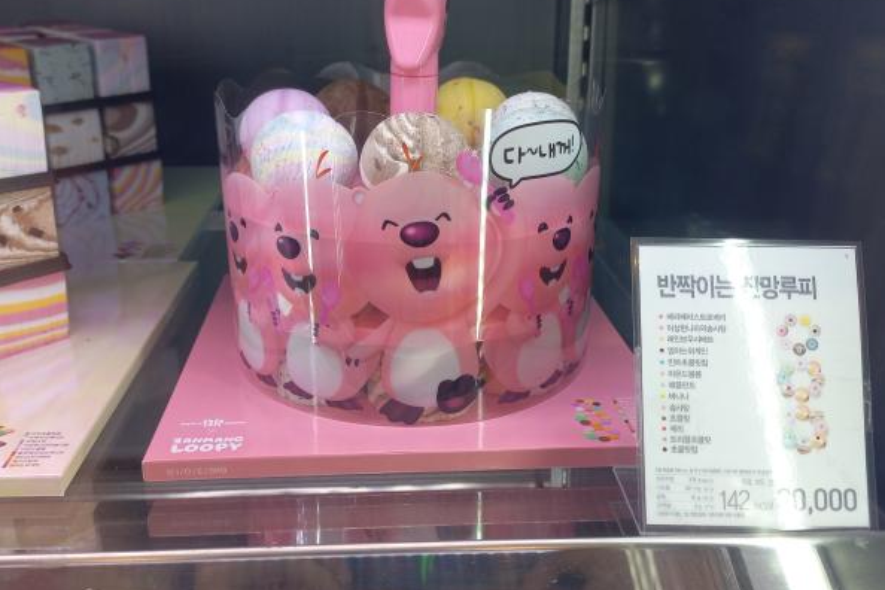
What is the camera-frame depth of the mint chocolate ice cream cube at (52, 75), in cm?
67.0
